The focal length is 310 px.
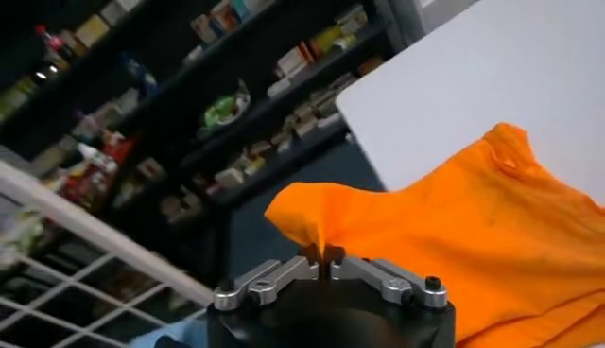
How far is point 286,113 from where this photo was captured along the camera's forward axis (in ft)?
6.228

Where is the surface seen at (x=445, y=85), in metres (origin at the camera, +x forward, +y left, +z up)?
(0.447, -0.206, 0.134)

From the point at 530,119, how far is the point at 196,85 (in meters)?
1.672

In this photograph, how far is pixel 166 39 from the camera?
1567 mm

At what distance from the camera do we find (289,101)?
6.081 ft

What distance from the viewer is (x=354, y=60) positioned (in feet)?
5.675

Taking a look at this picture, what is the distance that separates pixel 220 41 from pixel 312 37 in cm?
50.8

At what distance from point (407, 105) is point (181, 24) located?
1.469 m

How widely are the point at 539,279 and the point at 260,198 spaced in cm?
180.2

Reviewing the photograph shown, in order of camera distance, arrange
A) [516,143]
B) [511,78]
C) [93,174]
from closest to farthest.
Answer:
[516,143] → [511,78] → [93,174]

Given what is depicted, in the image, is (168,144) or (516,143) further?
(168,144)

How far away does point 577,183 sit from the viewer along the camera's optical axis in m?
0.270

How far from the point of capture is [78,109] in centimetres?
169.8

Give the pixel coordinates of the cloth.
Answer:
[454,236]

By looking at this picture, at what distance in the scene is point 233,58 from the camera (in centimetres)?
166.3

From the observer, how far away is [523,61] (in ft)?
1.290

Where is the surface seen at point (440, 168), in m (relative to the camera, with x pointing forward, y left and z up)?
(0.325, -0.145, 0.011)

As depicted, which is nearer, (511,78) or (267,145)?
(511,78)
